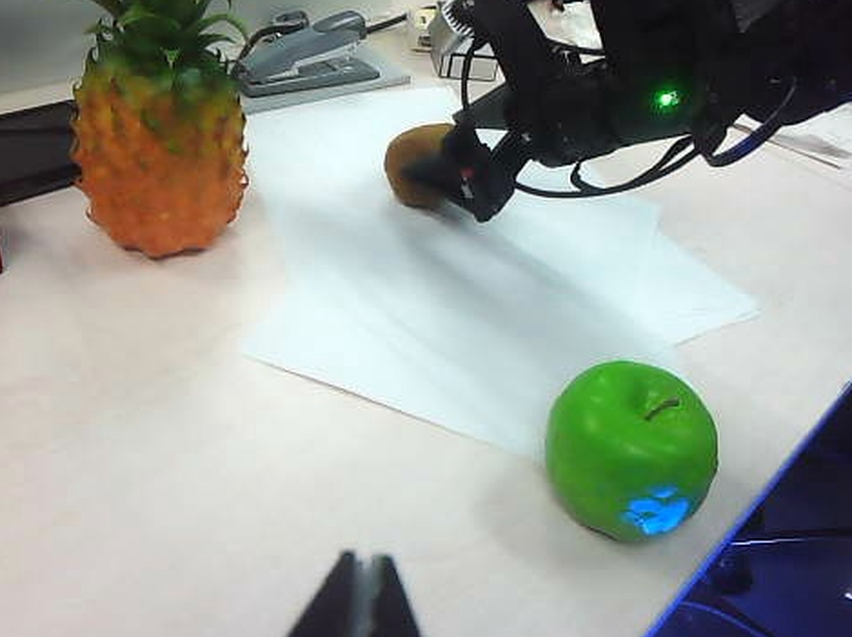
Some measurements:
Question: Pretend the robot grabs the green apple and brings it to the pineapple. Does the gripper carry it left or right in the frame?
[a] left [b] right
Answer: [a]

Question: The green apple is the goal: which vertical direction on screen gets the pineapple there?
[a] down [b] up
Answer: [a]

